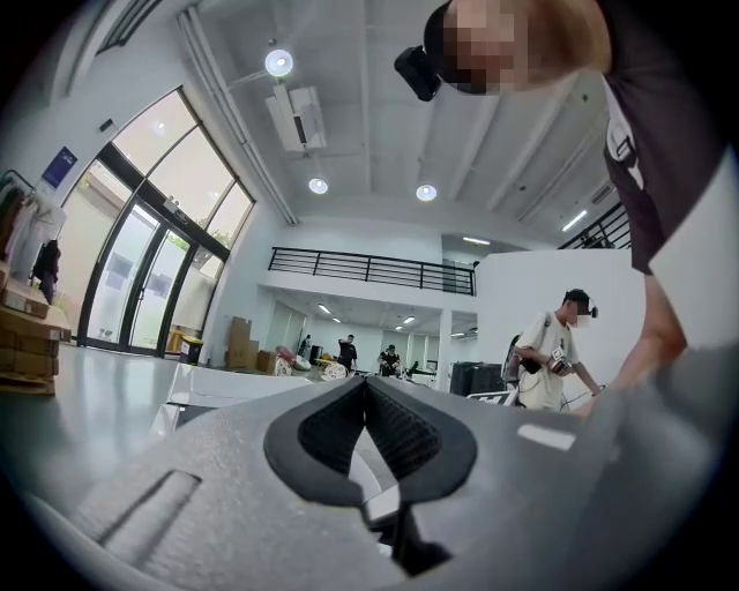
Operator: From this vantage point, how far off is the point at [379, 282]? In meters, please. No need to be exact. Tell me briefly.
Robot: Roughly 4.3 m from the viewpoint.
Operator: camera distance: the point at [313, 216] less than the point at [516, 255]? Reply YES or NO.
Robot: NO.
Operator: What's the spatial distance between the point at [323, 208] and the point at [285, 354]? In meters, please. No need to be exact. Tell me briefly.
Robot: About 4.6 m apart.
Operator: In three-dimensional space, how far apart are the point at [208, 253] and the point at [379, 282]? In meters, please. No need to be exact. Tell me briefly.
Robot: roughly 4.0 m
Operator: distance camera the point at [366, 309]
In meters, please. No need to be exact. Tell me briefly.
Robot: Approximately 5.0 m.
Operator: Please estimate how far the point at [313, 216] lies from the point at [516, 255]. In meters, please. No need to be exact. Answer in a sentence.
Robot: It's about 5.4 m.
